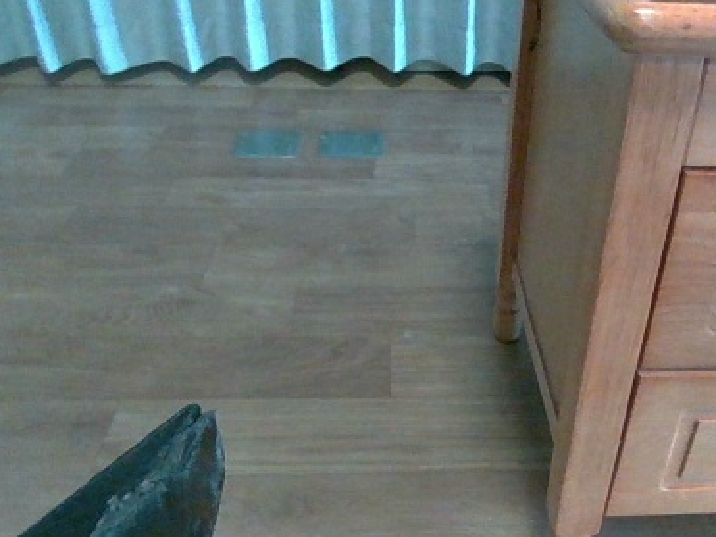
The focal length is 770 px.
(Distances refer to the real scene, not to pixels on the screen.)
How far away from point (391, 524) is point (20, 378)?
0.499 meters

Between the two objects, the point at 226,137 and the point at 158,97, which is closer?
the point at 226,137

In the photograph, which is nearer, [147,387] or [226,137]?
[147,387]

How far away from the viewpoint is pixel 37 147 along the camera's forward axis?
157.7cm

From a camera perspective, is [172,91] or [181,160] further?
[172,91]

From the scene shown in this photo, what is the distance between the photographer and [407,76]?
6.264 feet

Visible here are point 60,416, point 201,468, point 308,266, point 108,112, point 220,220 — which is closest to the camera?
point 201,468

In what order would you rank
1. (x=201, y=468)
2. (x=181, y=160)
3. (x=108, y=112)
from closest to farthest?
(x=201, y=468) < (x=181, y=160) < (x=108, y=112)

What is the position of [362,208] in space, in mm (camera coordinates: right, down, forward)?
(11, -100, 1303)

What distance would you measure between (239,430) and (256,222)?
0.488m

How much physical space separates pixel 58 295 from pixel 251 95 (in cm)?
86.2

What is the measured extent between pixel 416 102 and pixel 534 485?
3.789 ft

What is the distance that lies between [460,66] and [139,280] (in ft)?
3.339

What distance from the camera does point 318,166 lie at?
4.790ft

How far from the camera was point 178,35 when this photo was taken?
1790mm

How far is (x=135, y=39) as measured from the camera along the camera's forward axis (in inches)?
71.41

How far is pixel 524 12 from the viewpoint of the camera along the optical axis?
712 mm

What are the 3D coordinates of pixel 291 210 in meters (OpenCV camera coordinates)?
(-0.107, -0.096, 1.305)

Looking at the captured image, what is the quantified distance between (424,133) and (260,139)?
0.332 metres

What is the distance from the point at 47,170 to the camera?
147.5 centimetres

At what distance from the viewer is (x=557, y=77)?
0.608 metres

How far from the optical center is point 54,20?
5.868 feet

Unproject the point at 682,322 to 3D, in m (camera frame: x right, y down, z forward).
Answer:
(0.208, 0.035, 0.471)
